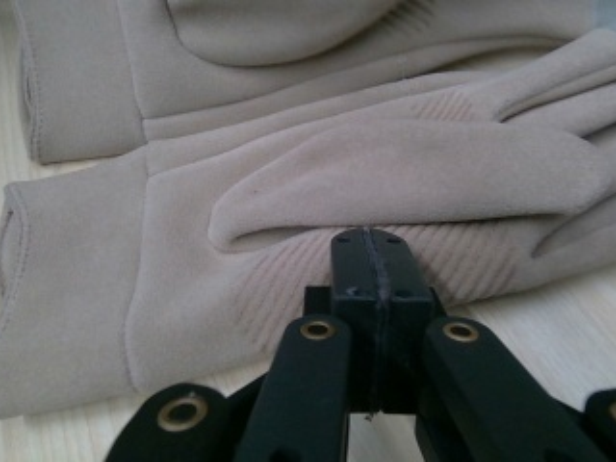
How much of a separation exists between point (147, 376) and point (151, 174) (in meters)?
0.080

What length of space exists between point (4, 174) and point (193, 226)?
108 millimetres

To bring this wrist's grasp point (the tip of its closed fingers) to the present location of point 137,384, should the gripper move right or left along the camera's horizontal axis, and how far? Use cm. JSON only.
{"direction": "left", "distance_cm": 5.2}

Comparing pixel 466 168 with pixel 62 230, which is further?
pixel 62 230

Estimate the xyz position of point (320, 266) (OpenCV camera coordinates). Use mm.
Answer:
(3, 8, 98)

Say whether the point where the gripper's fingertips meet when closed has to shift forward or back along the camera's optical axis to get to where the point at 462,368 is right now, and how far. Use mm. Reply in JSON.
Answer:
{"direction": "back", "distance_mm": 54}

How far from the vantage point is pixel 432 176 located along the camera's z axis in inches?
4.05

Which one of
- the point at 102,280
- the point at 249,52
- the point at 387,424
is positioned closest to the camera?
the point at 387,424

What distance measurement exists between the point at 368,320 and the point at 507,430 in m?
0.029

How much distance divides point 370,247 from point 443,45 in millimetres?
116

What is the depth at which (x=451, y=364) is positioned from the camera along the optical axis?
0.059 m

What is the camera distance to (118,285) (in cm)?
11.5

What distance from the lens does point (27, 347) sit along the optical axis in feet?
0.335

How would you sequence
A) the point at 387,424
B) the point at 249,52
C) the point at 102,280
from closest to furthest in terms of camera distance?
1. the point at 387,424
2. the point at 102,280
3. the point at 249,52

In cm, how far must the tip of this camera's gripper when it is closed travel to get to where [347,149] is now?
2.9

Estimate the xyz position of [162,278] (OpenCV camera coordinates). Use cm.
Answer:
(-3.8, 1.2, 11.1)

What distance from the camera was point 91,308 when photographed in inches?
4.32

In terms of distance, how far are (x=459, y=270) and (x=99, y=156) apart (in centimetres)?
15.1

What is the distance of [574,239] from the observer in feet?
0.337

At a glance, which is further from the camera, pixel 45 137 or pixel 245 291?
pixel 45 137

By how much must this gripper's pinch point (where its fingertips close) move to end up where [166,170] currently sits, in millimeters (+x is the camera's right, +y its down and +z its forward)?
(-64, -28, 41)

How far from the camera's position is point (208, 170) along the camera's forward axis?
14.5cm

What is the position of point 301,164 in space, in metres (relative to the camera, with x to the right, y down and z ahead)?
(-0.002, -0.019, 0.118)

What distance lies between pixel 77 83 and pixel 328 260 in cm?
14.3

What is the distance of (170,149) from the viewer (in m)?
0.162

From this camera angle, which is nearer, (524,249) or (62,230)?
(524,249)

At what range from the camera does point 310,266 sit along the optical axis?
98mm
